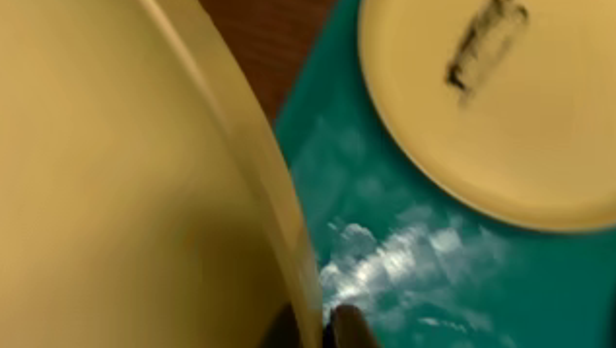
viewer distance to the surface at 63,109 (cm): 10.1
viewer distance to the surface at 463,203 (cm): 29.7
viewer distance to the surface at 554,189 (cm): 30.8
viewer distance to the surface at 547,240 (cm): 30.9
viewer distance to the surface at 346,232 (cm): 30.5
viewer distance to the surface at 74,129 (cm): 10.1
